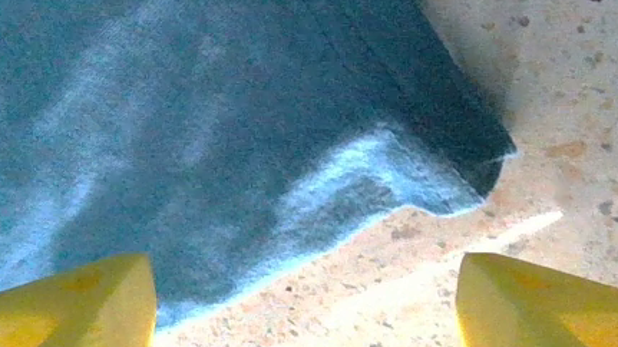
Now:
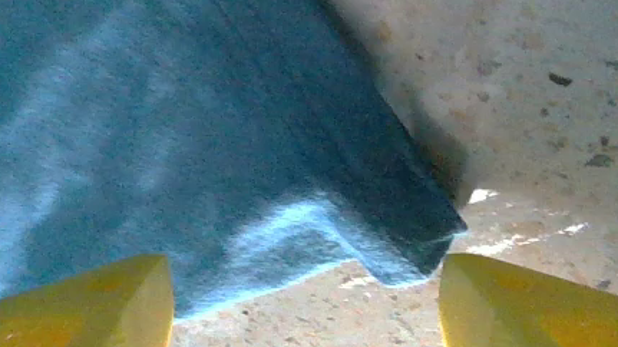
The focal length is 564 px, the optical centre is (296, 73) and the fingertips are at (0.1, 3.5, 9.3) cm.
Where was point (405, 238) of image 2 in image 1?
[463, 159]
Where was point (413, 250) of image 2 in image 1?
[471, 170]
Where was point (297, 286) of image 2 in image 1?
[344, 247]
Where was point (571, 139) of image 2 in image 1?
[606, 53]
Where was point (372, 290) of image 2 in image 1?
[420, 242]
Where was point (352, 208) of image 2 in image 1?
[411, 134]
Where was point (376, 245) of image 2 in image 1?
[435, 170]
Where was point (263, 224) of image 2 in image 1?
[317, 175]
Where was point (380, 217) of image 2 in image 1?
[438, 139]
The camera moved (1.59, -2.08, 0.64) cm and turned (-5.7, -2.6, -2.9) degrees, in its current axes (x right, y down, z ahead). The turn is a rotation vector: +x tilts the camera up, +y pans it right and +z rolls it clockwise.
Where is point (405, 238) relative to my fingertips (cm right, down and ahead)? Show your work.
In image 1: (463, 159)
Lens distortion: small
Without the rotation = (463, 159) rotated by (5.7, 2.6, 2.9) degrees = (486, 112)
Parallax in y = 112 - 238 = -126 px
Pixels from centre = 112 - 73 = 39 px
Depth = (focal length * move down - pixels from centre * move ahead) / parallax = (564 * (-2.08) - 39 * 0.64) / (-126) = (-1173.12 - 24.96) / (-126) = -1198.08 / (-126) = 9.5 cm
Right of the camera = (x - centre x) * depth / focal length = (405 - 296) * 9.5 / 564 = 1.8 cm
Down from the camera = (y - centre y) * depth / focal length = (238 - 73) * 9.5 / 564 = 2.8 cm
Offset = (right, down, depth) - fingertips = (1.8, 2.8, 9.5) - (0.1, 3.5, 9.3) = (1.7, -0.7, 0.2) cm
Would the fingertips close on that exact spot? yes
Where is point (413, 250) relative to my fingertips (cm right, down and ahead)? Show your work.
In image 1: (471, 170)
Lens distortion: small
Without the rotation = (471, 170) rotated by (5.7, 2.6, 2.9) degrees = (493, 123)
Parallax in y = 123 - 250 = -127 px
Pixels from centre = 123 - 73 = 50 px
Depth = (focal length * move down - pixels from centre * move ahead) / parallax = (564 * (-2.08) - 50 * 0.64) / (-127) = (-1173.12 - 32) / (-127) = -1205.12 / (-127) = 9.5 cm
Right of the camera = (x - centre x) * depth / focal length = (413 - 296) * 9.5 / 564 = 2.0 cm
Down from the camera = (y - centre y) * depth / focal length = (250 - 73) * 9.5 / 564 = 3.0 cm
Offset = (right, down, depth) - fingertips = (2.0, 3.0, 9.5) - (0.1, 3.5, 9.3) = (1.9, -0.5, 0.2) cm
Would the fingertips close on that exact spot? yes
